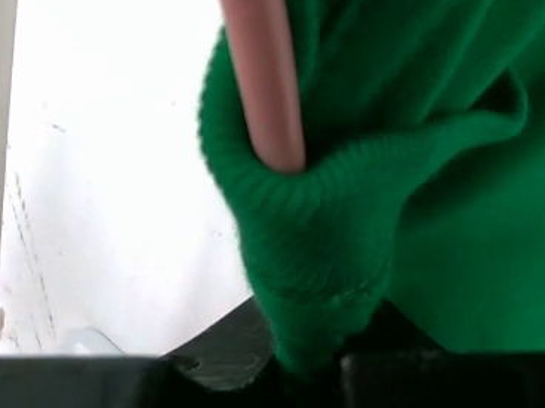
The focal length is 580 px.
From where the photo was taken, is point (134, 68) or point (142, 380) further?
point (134, 68)

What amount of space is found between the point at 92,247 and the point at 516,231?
0.348 meters

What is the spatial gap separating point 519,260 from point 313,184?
0.151 meters

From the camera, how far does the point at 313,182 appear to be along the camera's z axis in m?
0.072

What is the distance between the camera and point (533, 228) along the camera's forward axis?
19.2 centimetres

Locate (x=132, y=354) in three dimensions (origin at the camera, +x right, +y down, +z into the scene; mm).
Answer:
(-104, 113, 456)

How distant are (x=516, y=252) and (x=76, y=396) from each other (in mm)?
188

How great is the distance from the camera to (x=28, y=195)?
0.509m

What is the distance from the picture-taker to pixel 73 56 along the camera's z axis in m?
0.428

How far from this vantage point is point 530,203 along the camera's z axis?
0.613 feet

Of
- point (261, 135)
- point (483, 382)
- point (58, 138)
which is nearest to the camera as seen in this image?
point (483, 382)

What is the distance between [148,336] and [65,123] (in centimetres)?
16.9

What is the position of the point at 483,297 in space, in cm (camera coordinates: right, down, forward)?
(7.5, 3.4, 20.0)

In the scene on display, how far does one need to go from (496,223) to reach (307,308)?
0.437ft

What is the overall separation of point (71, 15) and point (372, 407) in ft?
1.428

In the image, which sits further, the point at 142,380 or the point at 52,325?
the point at 52,325

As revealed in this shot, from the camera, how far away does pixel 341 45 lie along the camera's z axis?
8.4 centimetres

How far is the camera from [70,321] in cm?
50.6

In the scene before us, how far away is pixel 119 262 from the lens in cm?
44.2

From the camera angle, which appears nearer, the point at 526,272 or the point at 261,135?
the point at 261,135

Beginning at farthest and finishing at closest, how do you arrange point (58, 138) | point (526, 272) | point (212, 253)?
point (58, 138), point (212, 253), point (526, 272)

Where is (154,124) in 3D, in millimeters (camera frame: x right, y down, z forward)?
(-74, -51, 384)

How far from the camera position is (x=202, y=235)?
376 mm
